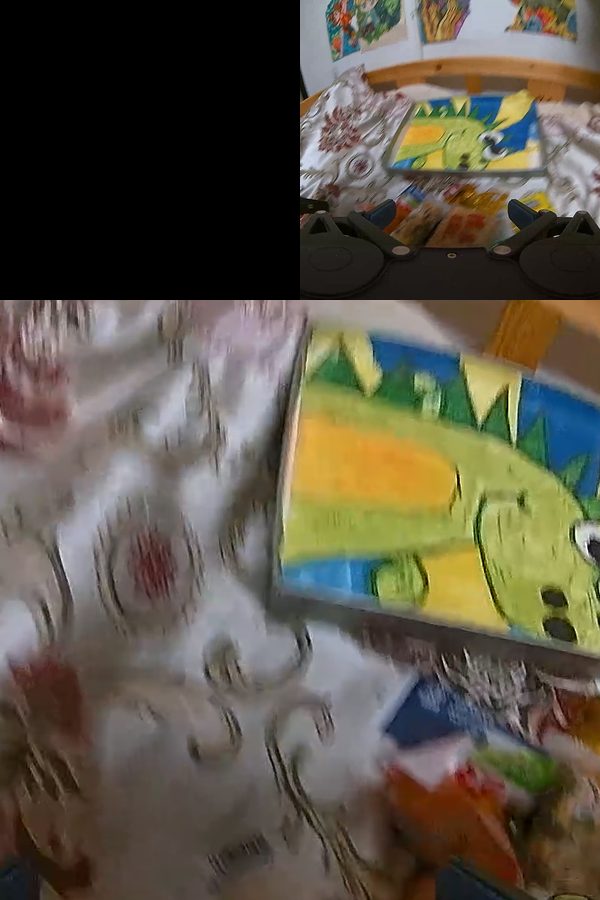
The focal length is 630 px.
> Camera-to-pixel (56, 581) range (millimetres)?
242
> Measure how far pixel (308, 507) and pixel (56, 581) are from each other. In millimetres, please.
179
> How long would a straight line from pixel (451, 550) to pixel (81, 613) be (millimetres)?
234
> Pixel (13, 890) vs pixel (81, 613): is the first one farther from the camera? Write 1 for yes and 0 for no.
0
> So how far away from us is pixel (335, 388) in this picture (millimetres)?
445
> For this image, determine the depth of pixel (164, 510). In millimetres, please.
314
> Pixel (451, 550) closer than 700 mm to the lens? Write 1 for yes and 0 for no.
1
